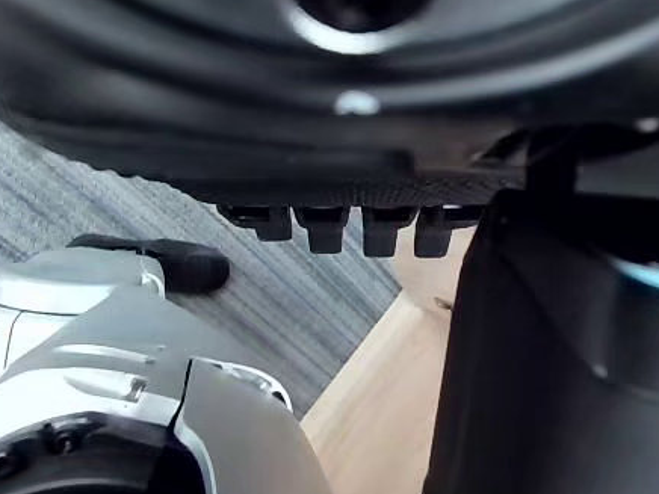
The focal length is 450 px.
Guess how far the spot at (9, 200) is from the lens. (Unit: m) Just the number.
0.545
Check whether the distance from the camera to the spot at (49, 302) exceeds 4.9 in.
yep
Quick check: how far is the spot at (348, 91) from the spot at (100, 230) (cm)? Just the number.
60.1
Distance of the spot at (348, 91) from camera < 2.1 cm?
nope
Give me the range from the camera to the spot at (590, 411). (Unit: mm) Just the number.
41
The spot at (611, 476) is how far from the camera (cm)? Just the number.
4.0
